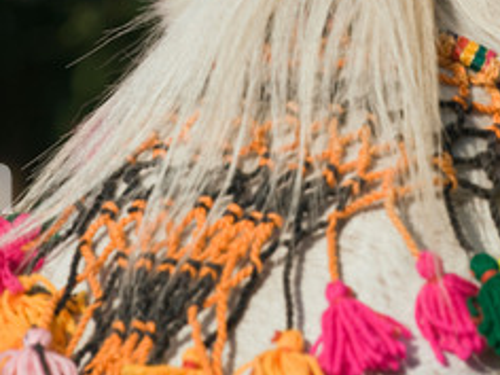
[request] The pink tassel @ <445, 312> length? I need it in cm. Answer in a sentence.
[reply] I make the pink tassel @ <445, 312> about 4.5cm.
